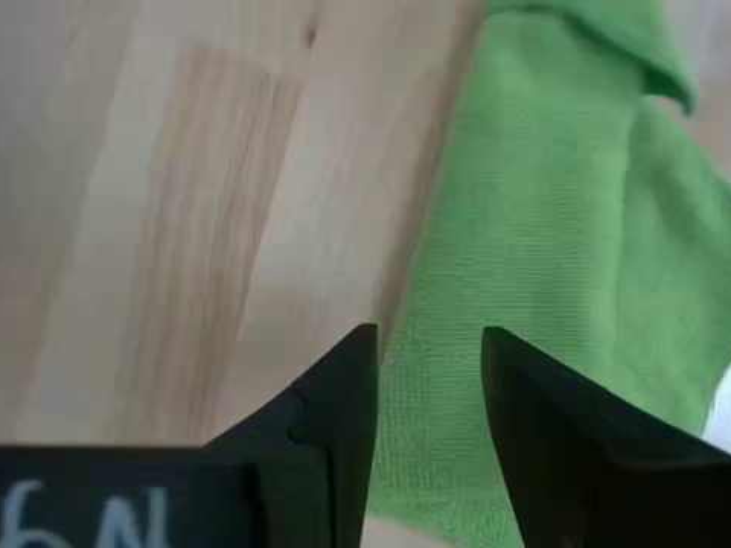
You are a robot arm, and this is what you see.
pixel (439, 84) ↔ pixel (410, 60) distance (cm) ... 1.3
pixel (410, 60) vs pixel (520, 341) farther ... pixel (410, 60)
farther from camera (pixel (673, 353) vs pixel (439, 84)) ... pixel (673, 353)
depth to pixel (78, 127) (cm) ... 12.6
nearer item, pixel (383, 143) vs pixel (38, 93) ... pixel (38, 93)
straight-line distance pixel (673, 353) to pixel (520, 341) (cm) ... 16.3
